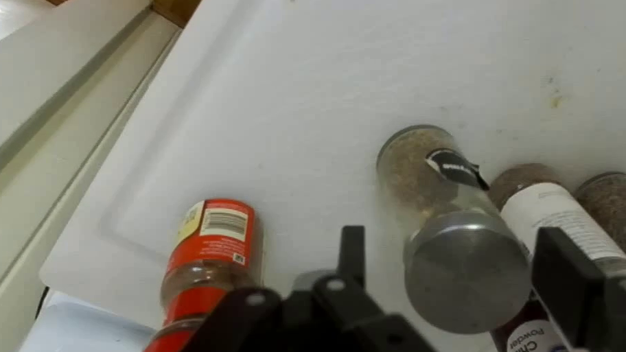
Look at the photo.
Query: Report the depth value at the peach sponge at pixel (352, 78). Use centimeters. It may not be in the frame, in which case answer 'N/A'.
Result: N/A
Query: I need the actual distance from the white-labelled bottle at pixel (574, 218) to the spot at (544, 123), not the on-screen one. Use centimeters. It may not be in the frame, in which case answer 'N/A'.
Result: 5.6cm
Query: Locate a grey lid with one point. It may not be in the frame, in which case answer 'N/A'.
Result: (469, 283)
